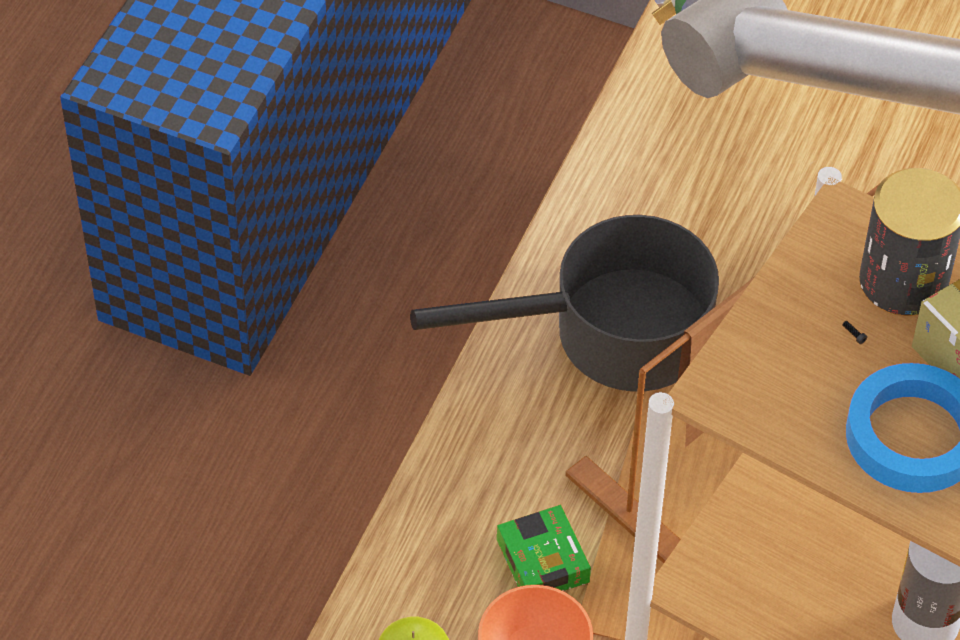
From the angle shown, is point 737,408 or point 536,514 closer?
point 737,408

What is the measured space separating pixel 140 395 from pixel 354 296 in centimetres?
33.4

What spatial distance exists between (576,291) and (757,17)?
14.30 inches

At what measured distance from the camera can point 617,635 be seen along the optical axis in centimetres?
285.7

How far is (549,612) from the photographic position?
2.858 metres

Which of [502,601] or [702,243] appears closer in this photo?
[502,601]

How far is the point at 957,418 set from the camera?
7.430 ft

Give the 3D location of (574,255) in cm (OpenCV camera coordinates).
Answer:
(10.2, -7.0, 305.1)

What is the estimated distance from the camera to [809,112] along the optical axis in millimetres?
3273

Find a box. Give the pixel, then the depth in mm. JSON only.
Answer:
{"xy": [544, 550], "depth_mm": 2880}

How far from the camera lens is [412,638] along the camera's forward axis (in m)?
2.775

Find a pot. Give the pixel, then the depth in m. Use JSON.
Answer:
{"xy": [614, 299], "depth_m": 3.103}

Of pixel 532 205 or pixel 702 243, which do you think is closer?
pixel 702 243

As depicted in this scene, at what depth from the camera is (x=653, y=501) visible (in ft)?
7.802

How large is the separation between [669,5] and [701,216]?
0.245 metres

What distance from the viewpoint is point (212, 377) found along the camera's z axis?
12.688 ft

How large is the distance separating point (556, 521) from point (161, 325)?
110.4 cm

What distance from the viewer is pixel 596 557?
2.912 meters

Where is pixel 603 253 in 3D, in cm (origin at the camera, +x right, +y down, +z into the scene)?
(13.5, -7.3, 309.3)
